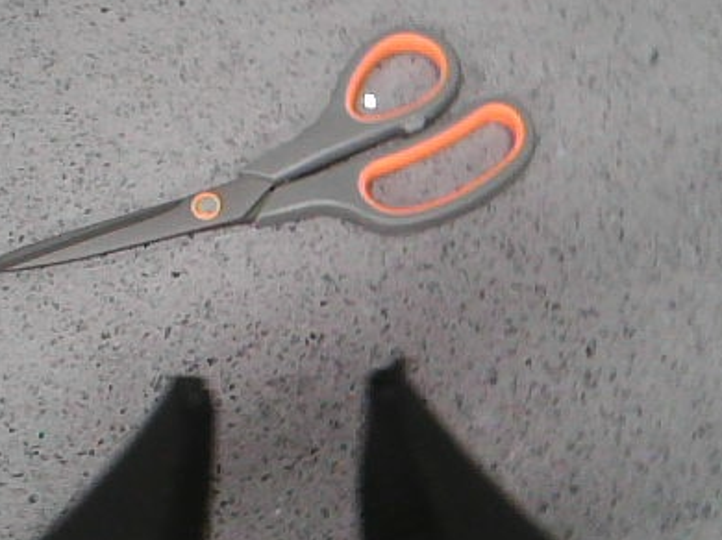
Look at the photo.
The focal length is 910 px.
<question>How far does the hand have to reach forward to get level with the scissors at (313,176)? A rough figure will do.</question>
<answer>21 centimetres</answer>
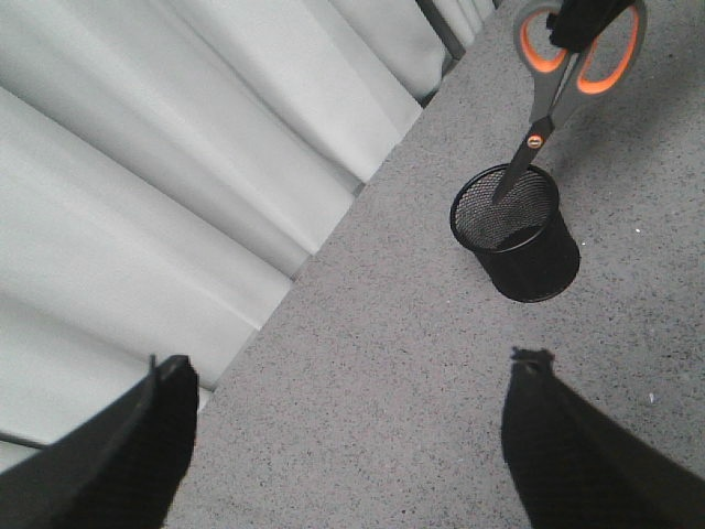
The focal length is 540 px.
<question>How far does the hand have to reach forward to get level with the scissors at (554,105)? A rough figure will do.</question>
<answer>29 centimetres</answer>
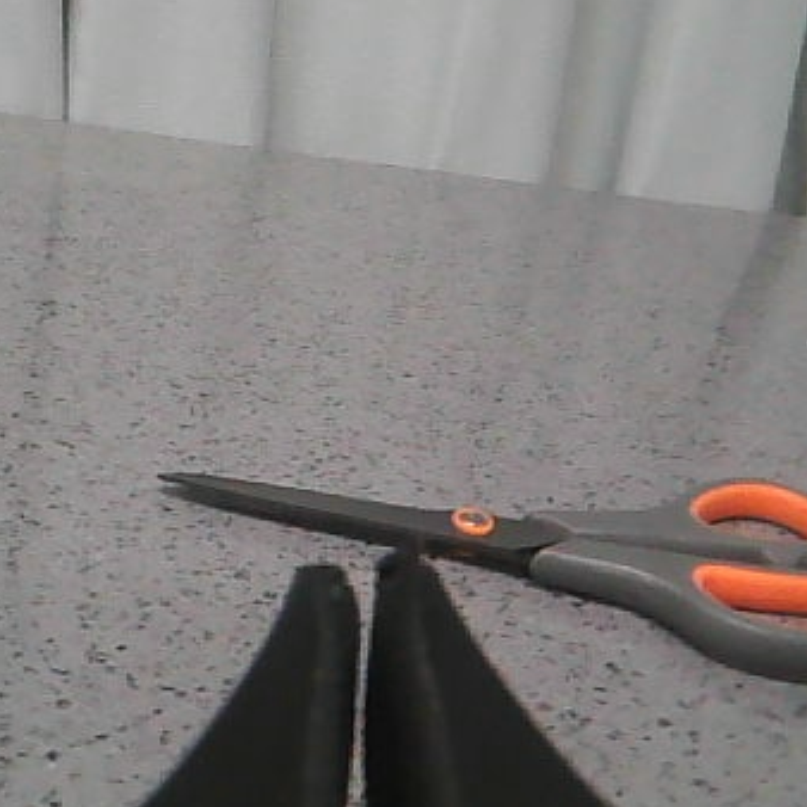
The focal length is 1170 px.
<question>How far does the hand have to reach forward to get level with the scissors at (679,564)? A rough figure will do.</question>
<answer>16 centimetres</answer>
